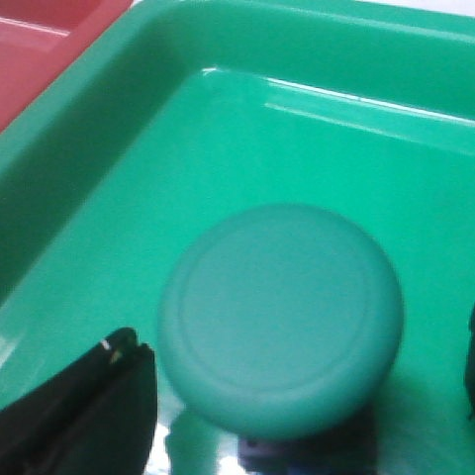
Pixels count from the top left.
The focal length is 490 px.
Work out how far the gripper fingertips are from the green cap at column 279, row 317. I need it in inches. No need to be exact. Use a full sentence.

From the end effector fingertips to the green cap at column 279, row 317 it is 2 inches.

